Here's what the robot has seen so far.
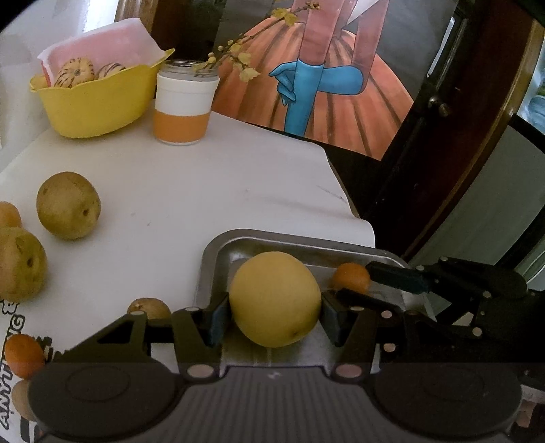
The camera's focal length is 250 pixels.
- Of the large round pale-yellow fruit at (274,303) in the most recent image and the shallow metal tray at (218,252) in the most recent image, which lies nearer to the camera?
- The large round pale-yellow fruit.
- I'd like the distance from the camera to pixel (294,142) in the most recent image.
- Around 41.4 cm.
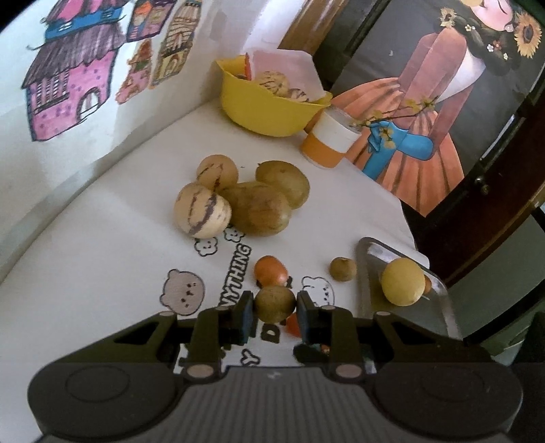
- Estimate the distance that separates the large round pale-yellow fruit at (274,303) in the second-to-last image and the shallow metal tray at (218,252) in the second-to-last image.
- Around 8.3 cm.
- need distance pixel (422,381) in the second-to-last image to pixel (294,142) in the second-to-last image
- Around 41.7 cm.
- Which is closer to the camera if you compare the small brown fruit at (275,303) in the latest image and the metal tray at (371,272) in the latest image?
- The small brown fruit.
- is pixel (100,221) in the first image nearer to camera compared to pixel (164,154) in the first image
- Yes.
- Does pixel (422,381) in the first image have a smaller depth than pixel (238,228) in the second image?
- Yes.
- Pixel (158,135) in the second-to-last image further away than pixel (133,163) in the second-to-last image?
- Yes.
